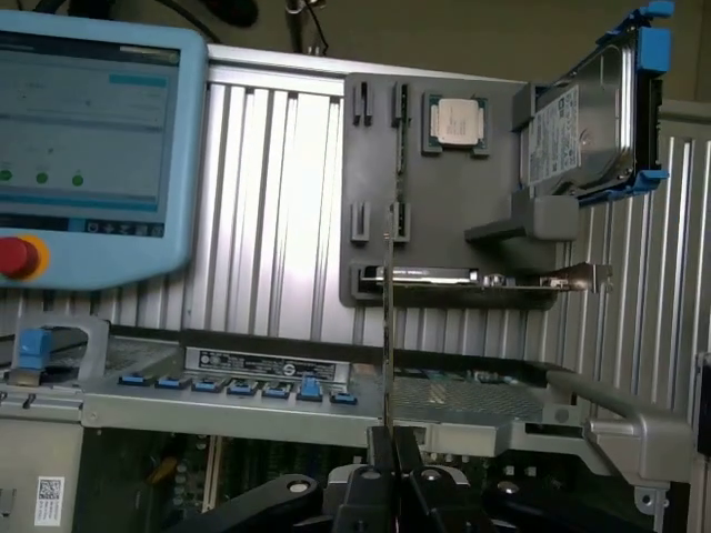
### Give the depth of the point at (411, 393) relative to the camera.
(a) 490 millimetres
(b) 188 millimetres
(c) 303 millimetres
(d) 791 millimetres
c

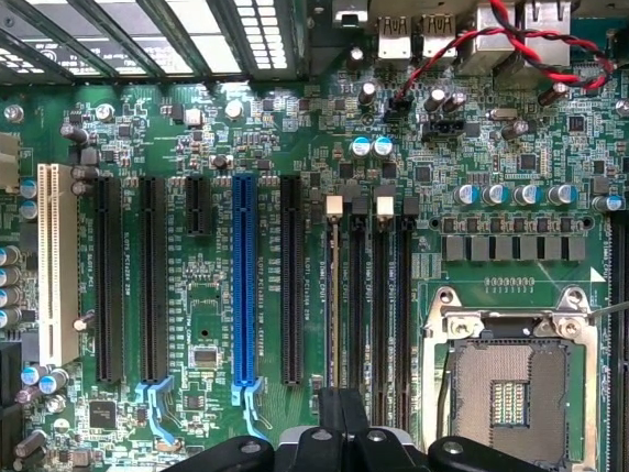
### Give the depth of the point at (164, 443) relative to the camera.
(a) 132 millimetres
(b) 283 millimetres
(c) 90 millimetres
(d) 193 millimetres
d

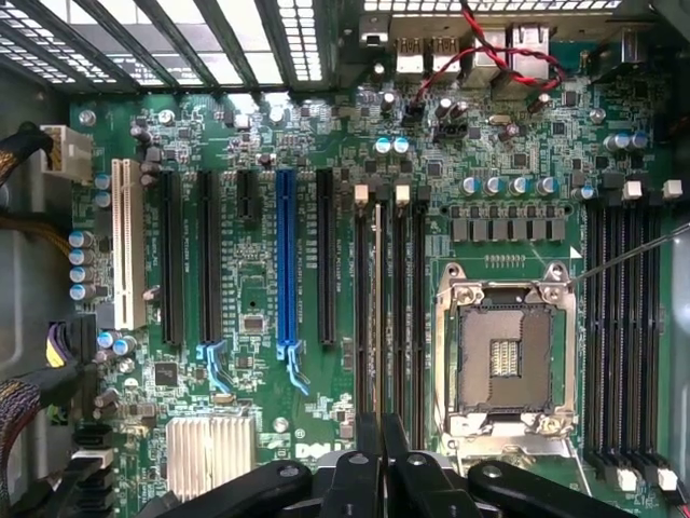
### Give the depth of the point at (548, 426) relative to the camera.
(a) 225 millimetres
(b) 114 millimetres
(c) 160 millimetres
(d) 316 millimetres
a

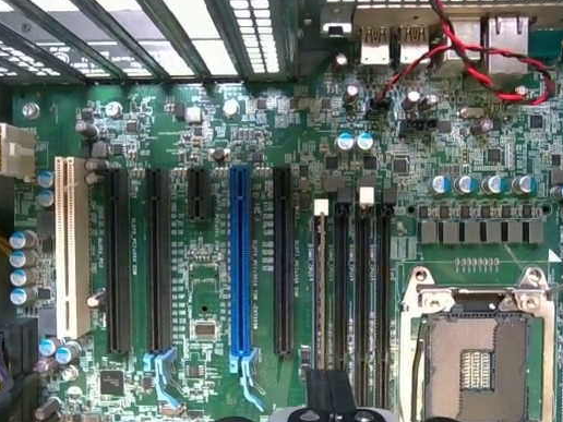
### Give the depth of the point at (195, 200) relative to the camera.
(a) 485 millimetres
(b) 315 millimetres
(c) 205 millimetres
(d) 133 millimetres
c

